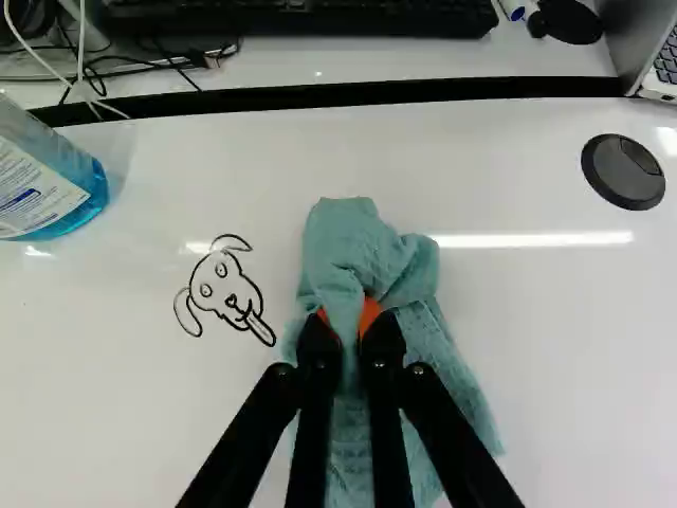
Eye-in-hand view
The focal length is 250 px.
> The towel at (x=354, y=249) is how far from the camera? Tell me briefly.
Maybe 162 mm.
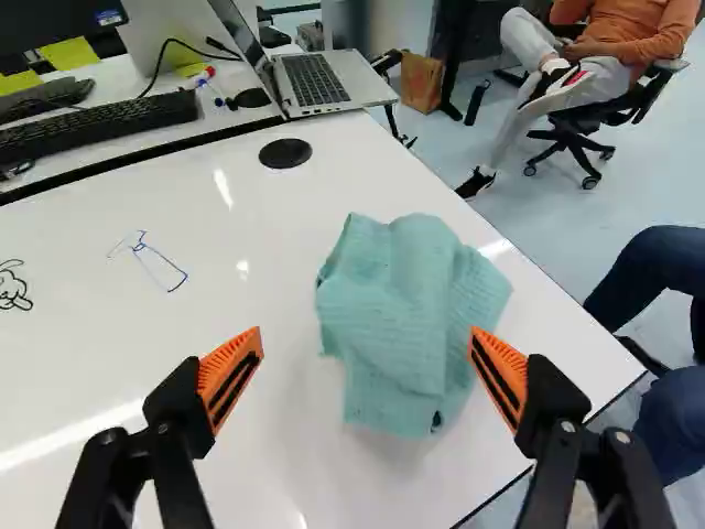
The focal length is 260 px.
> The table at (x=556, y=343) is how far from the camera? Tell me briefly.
Maybe 258 mm.
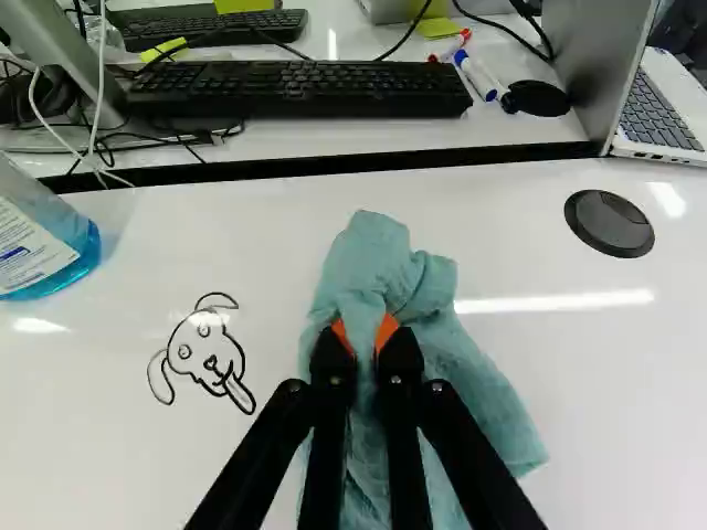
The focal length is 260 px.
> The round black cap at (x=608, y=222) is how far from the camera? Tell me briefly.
Maybe 272 mm.
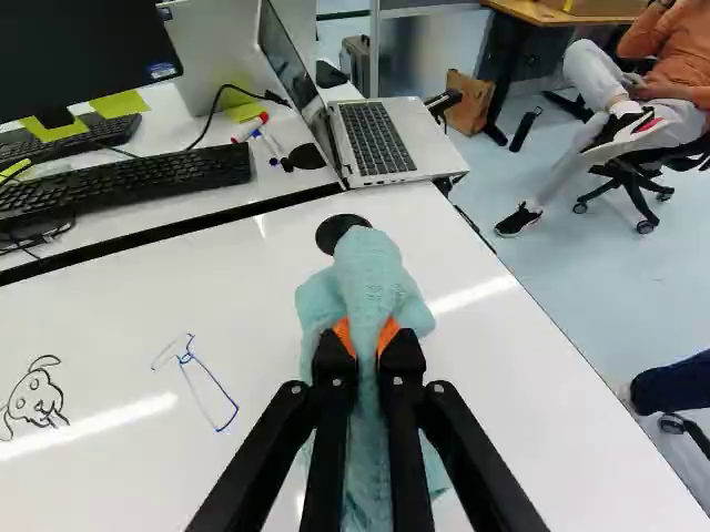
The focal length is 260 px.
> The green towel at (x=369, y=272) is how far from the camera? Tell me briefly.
Maybe 163 mm.
